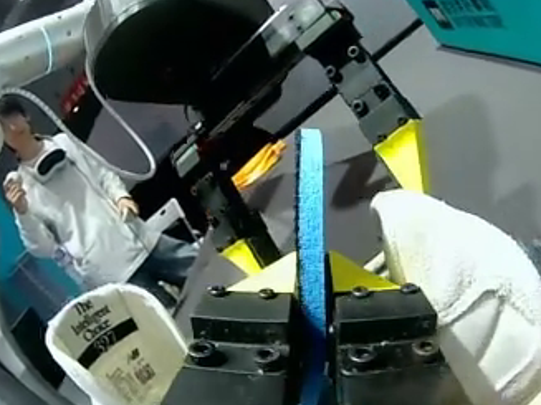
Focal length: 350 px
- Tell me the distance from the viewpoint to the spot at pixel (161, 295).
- 1499mm
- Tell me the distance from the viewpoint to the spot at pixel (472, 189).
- 250mm
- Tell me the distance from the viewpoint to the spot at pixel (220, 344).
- 81mm
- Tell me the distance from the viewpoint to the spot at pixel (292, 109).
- 2544mm
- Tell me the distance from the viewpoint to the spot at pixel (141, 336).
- 143mm
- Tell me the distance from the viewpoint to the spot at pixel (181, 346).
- 146mm
